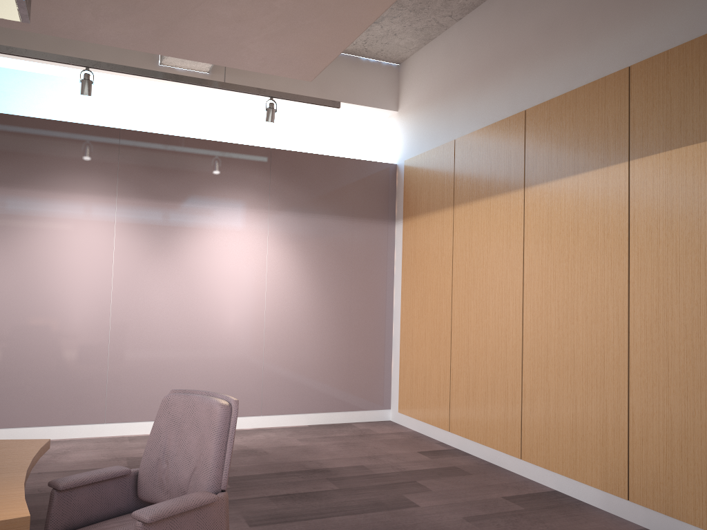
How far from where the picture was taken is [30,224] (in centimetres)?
576

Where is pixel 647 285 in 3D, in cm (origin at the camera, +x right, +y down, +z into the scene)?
(190, 13, 396)

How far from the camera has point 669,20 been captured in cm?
391

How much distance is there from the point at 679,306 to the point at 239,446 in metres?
3.90

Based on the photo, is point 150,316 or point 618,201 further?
point 150,316

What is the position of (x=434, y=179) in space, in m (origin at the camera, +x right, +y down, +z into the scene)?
(0.86, -0.91, 6.50)

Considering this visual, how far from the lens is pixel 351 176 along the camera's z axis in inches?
280

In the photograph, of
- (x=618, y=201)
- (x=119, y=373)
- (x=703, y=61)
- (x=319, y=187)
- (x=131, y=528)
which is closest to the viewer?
(x=131, y=528)

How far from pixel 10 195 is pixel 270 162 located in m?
2.55

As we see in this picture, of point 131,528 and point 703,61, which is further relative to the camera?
point 703,61

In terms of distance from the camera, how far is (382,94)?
7.32 m

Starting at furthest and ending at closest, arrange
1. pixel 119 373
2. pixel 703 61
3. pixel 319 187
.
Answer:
pixel 319 187 > pixel 119 373 > pixel 703 61

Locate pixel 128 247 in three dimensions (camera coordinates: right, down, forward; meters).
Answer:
(-2.24, -0.18, 6.10)

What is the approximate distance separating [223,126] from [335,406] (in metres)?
3.39

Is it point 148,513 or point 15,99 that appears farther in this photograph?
point 15,99

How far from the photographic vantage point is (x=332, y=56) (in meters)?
4.30

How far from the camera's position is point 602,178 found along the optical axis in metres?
4.36

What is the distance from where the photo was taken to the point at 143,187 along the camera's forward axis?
20.3 ft

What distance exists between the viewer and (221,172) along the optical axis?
6.51 metres

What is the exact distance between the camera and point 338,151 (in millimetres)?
7410

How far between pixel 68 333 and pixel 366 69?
4.38 meters

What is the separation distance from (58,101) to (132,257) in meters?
1.76

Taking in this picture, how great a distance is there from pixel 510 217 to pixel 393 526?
276 centimetres
